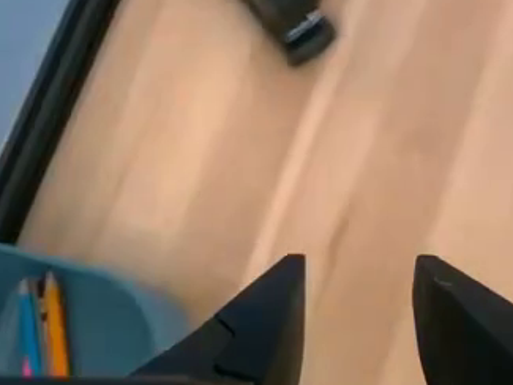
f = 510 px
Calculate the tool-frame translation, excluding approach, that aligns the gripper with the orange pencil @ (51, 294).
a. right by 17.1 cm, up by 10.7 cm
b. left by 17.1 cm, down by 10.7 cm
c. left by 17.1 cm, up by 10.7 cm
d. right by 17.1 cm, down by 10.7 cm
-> b
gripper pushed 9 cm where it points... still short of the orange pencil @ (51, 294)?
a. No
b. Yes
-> b
